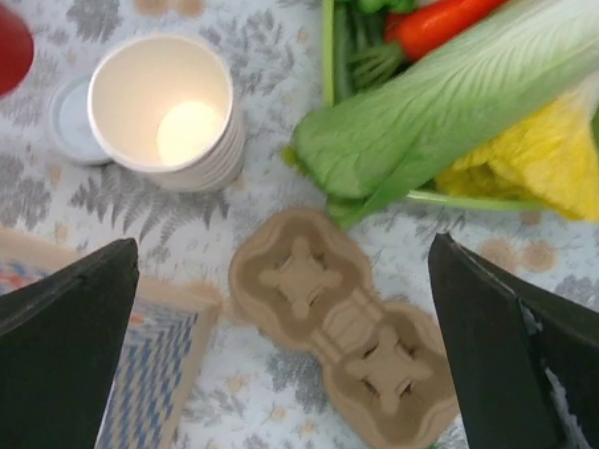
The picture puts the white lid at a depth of 19.2in.
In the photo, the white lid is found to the left of the gripper.
